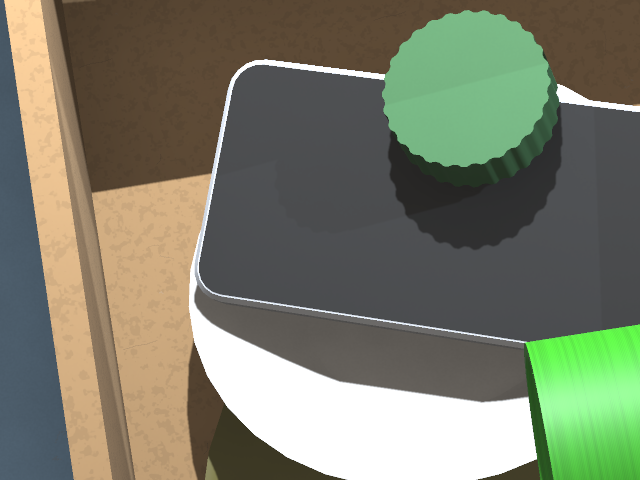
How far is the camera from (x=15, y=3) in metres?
0.691

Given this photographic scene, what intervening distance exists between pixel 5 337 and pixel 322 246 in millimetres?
119

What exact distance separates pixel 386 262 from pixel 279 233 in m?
0.035

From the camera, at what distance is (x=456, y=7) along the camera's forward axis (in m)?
0.872

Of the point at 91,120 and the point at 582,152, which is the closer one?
the point at 582,152

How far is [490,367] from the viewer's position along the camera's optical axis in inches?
30.98

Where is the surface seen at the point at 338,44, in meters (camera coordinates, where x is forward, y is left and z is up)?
(0.868, -0.006, 0.065)

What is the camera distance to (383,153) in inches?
30.87

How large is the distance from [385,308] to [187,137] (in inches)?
4.58

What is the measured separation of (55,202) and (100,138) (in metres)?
0.186

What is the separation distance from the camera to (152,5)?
872 mm

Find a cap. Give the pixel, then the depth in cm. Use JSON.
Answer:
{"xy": [471, 98], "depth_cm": 76.1}

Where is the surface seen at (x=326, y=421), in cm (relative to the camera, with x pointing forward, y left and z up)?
(77.9, -0.2, -5.4)

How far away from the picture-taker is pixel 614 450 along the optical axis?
0.612 meters

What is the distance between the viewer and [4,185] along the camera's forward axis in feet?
2.806

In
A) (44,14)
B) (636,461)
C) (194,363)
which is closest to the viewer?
(636,461)

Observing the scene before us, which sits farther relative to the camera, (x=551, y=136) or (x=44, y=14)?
(x=551, y=136)

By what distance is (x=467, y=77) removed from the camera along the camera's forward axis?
2.506 ft
